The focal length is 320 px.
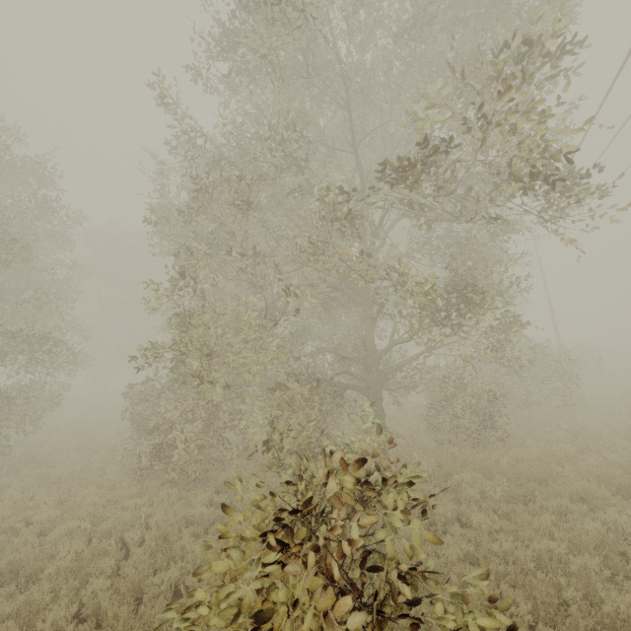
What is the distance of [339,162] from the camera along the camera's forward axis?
1066 cm

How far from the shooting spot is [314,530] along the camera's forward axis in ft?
9.01

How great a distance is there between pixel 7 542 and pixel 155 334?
21.8m

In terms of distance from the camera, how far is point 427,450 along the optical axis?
11078 millimetres

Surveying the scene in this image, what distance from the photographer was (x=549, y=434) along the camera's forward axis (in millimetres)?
12258

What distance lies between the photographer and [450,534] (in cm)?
713

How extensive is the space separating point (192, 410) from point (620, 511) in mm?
11867

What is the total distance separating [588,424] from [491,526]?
28.1 ft

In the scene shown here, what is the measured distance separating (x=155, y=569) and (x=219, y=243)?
8.33 meters

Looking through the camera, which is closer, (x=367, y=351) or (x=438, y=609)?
(x=438, y=609)

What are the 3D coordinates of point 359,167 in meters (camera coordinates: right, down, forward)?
(1.25, -4.24, 9.02)

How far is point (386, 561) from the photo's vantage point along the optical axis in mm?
2400

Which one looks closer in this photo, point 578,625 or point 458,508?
point 578,625

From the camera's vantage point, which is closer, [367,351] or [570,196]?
[570,196]

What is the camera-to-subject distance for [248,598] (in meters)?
2.00

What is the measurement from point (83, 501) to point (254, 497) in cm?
901

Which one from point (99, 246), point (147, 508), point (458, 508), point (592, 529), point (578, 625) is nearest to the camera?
point (578, 625)

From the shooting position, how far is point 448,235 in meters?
11.6

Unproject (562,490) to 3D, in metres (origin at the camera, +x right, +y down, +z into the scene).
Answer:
(6.49, 4.60, 8.30)

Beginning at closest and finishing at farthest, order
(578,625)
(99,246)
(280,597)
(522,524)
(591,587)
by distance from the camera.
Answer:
(280,597), (578,625), (591,587), (522,524), (99,246)

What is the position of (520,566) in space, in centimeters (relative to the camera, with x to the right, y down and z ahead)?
(374, 459, 577)

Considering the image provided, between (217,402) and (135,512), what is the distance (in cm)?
394

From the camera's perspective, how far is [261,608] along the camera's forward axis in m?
2.76
